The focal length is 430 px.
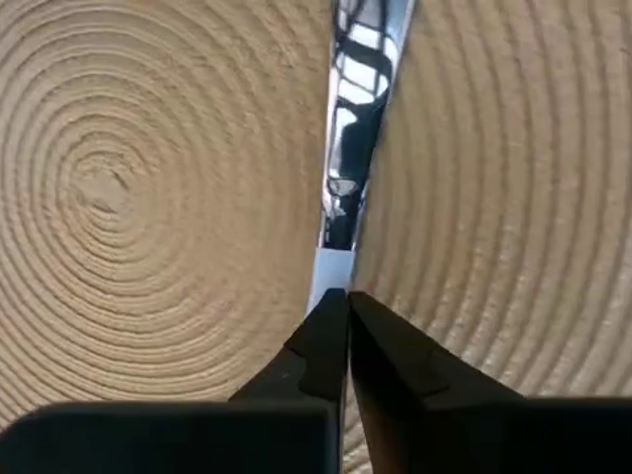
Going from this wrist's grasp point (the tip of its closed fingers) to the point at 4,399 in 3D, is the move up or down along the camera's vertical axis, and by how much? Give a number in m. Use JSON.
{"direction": "down", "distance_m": 0.041}

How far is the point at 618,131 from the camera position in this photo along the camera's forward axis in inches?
3.55

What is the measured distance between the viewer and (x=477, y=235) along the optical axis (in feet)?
0.33

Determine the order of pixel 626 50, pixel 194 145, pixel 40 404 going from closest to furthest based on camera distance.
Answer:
1. pixel 626 50
2. pixel 194 145
3. pixel 40 404

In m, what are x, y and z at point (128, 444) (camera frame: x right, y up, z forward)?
(-0.016, -0.018, 0.036)

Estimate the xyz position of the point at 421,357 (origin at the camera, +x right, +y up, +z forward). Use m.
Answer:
(0.017, -0.020, 0.071)

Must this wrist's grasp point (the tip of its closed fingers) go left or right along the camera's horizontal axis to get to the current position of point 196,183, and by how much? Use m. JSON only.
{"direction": "left", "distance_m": 0.042}

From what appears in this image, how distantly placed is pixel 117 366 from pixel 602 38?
0.514ft

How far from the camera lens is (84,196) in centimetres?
12.8

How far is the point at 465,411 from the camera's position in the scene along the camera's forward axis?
0.05 metres

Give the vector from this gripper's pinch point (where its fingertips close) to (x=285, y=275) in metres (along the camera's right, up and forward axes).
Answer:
(-0.017, 0.009, 0.008)

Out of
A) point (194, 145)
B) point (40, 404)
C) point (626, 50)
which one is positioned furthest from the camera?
point (40, 404)

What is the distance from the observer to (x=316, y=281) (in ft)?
0.37

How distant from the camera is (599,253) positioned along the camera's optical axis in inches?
3.79

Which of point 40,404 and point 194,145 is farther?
point 40,404

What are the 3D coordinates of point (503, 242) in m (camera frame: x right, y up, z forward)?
(0.044, -0.001, 0.101)

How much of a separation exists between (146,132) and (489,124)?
0.09 meters

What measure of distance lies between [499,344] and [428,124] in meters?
0.06

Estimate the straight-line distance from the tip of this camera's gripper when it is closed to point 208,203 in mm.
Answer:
49

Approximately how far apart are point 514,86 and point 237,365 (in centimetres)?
10.2

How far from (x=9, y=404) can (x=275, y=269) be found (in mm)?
121

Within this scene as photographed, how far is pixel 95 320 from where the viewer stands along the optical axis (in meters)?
0.14

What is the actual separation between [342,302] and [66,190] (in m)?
0.09

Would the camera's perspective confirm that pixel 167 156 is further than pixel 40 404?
No

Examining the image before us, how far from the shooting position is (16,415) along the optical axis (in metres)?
0.15

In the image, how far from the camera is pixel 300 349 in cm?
7.4

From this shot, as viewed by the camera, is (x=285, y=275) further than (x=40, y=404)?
No
